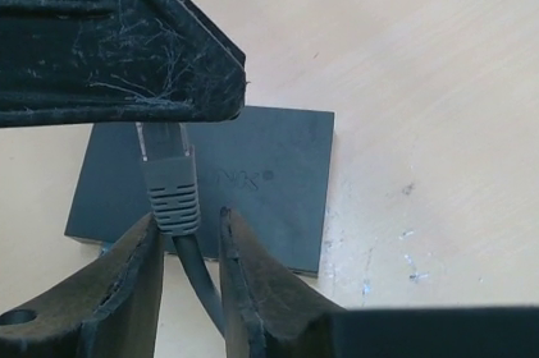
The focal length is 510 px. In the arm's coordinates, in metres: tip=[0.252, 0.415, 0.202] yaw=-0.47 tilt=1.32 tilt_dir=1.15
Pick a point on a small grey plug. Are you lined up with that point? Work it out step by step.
Small grey plug: at (169, 173)
Where the gripper would land, going straight down: (190, 222)
Gap right in the picture ~ 0.001 m
Gap up in the picture ~ 0.004 m
Picture right, in the arm's axes = (cos(yaw), sin(yaw)) = (cos(-0.47), sin(-0.47)) = (0.892, -0.453)
Picture up, in the arm's axes = (-sin(yaw), cos(yaw)) = (0.453, 0.892)
Move = gap right * picture right + gap up * picture up = 0.001 * (0.892, -0.453) + 0.004 * (0.453, 0.892) = (0.003, 0.003) m
New position = tip + move = (0.252, 0.415) + (0.003, 0.003) = (0.255, 0.418) m
Length of the move = sqrt(0.003**2 + 0.003**2) = 0.004 m
Lined up (within 0.02 m)? 0.004 < 0.02, so yes
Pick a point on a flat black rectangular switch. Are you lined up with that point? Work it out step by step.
Flat black rectangular switch: at (264, 166)
Where the gripper would land, going straight down: (190, 222)
Gap right in the picture ~ 0.011 m
Gap up in the picture ~ 0.080 m
Picture right, in the arm's axes = (cos(yaw), sin(yaw)) = (cos(-0.47), sin(-0.47)) = (0.892, -0.453)
Picture up, in the arm's axes = (-sin(yaw), cos(yaw)) = (0.453, 0.892)
Move = gap right * picture right + gap up * picture up = 0.011 * (0.892, -0.453) + 0.080 * (0.453, 0.892) = (0.046, 0.066) m
New position = tip + move = (0.252, 0.415) + (0.046, 0.066) = (0.298, 0.481) m
Length of the move = sqrt(0.046**2 + 0.066**2) = 0.080 m
Lined up (within 0.02 m)? 0.080 >= 0.02, so no
